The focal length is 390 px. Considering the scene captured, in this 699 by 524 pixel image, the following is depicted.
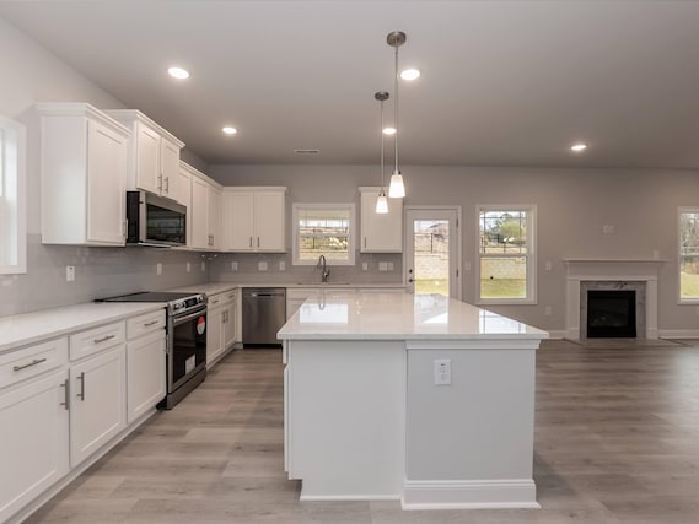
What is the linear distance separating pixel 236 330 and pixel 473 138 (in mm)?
3855

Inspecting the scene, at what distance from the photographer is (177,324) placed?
3244mm

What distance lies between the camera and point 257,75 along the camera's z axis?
9.92 feet

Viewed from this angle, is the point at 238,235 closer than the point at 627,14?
No

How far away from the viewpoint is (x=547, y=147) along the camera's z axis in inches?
196

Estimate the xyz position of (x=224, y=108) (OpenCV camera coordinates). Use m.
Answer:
(-1.19, -1.45, 3.67)

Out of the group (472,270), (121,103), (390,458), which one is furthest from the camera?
(472,270)

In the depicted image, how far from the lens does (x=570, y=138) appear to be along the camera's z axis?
15.0 ft

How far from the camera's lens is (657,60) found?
2825 millimetres

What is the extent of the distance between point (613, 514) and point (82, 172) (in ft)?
12.0

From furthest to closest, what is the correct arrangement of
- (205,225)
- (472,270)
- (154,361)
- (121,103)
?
(472,270)
(205,225)
(121,103)
(154,361)

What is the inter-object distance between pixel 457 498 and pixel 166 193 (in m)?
3.33

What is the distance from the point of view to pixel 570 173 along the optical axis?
6073mm

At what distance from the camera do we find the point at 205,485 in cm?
212

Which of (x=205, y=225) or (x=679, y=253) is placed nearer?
(x=205, y=225)

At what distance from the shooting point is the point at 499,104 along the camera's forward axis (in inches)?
141

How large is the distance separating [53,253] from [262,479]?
209 cm

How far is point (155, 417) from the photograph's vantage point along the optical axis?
3016mm

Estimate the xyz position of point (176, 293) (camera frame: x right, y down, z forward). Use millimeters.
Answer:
(-1653, 305, 3690)

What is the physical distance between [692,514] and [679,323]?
5481 millimetres

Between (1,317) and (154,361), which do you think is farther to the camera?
(154,361)

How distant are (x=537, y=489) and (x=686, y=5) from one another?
280 centimetres

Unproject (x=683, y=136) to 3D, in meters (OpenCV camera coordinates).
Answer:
(3.81, -1.43, 4.53)
